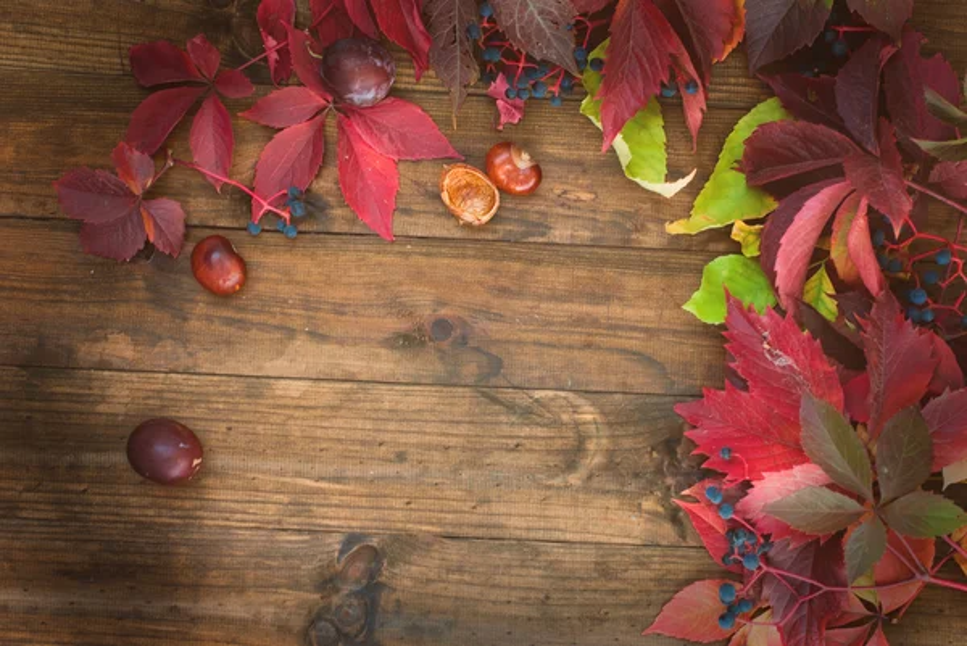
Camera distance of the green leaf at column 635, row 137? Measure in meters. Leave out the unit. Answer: 0.697
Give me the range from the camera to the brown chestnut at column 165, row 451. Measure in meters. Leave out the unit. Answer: 0.681
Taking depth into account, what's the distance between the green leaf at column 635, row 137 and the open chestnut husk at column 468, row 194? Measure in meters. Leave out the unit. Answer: 0.088
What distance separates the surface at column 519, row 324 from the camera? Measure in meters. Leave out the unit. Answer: 0.705
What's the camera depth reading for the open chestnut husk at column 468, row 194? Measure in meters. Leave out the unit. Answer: 0.702
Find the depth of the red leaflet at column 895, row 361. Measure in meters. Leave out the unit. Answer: 0.640
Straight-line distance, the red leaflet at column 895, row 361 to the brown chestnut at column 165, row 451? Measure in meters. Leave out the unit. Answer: 0.350
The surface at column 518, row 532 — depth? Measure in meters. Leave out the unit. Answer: 0.702
